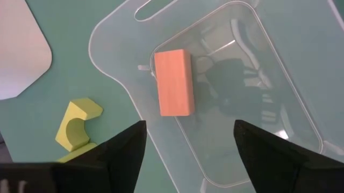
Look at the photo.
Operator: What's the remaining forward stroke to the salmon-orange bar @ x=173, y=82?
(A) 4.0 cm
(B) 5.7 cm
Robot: (B) 5.7 cm
